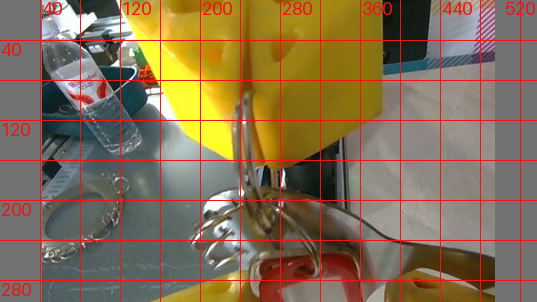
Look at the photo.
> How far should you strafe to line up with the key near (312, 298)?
Left 2 mm
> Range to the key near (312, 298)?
About 82 mm
